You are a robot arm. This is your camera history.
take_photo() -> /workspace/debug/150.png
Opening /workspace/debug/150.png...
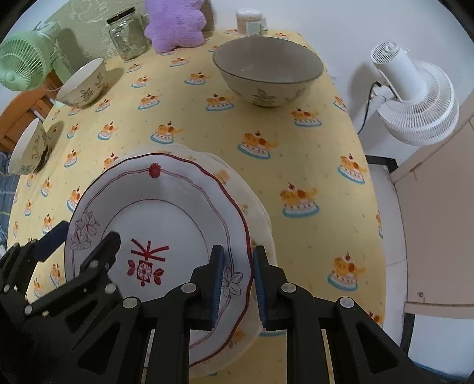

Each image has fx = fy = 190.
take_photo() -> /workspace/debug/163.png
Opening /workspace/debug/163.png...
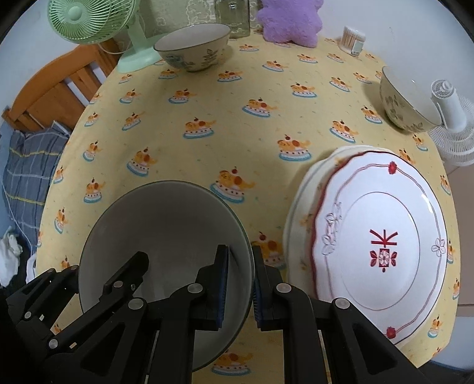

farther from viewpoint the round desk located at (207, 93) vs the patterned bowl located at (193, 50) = the round desk
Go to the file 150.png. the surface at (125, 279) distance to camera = 14.0 centimetres
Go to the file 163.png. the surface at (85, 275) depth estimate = 9.4 centimetres
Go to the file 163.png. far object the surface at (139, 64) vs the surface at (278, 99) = the surface at (139, 64)
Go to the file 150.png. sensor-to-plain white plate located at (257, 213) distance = 13.1 centimetres
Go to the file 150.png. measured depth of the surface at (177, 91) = 25.3 centimetres
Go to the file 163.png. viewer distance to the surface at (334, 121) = 21.8 centimetres
